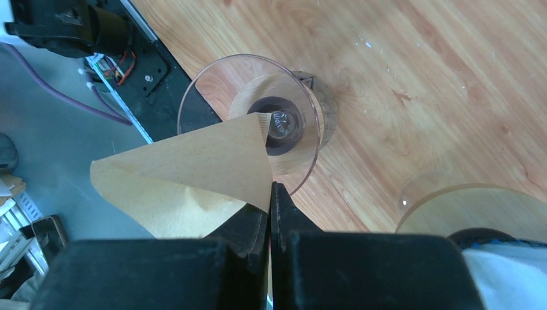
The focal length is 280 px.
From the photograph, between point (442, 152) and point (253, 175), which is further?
point (442, 152)

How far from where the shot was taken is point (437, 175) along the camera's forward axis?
0.331 m

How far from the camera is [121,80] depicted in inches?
17.52

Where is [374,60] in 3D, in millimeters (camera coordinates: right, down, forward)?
(124, -111, 330)

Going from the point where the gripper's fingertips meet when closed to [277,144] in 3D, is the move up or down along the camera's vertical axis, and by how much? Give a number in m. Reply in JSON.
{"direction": "up", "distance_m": 0.024}

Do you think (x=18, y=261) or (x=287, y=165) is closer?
(x=287, y=165)

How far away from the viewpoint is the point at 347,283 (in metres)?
0.030

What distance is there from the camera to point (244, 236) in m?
0.076

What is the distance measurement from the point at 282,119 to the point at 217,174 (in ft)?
0.288

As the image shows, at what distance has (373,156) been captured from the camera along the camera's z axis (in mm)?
351

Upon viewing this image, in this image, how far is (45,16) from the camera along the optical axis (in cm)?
30.3

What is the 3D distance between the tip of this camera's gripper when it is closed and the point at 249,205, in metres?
0.046

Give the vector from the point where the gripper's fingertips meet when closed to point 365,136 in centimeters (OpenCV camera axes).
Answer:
(12.6, -3.9, 20.1)

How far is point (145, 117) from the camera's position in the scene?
44.8 centimetres

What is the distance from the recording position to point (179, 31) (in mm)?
406

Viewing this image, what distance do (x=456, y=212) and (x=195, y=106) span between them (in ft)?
0.699

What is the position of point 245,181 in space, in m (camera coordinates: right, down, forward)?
(-0.010, 0.012, 0.115)

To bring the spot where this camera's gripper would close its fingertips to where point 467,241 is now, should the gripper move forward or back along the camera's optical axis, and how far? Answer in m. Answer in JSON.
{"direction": "forward", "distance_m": 0.051}

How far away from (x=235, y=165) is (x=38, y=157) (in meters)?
0.642

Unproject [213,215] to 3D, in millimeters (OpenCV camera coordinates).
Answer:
(-27, 29, 128)

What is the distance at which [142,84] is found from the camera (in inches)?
17.14

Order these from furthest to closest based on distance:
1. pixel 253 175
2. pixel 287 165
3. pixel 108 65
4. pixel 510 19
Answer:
pixel 108 65 → pixel 510 19 → pixel 287 165 → pixel 253 175

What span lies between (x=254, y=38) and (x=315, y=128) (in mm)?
234

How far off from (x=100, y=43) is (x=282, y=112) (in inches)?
12.74

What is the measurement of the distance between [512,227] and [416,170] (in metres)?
0.151

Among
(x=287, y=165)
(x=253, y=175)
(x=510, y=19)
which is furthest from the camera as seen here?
(x=510, y=19)

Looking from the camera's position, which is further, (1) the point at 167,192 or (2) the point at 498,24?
(2) the point at 498,24
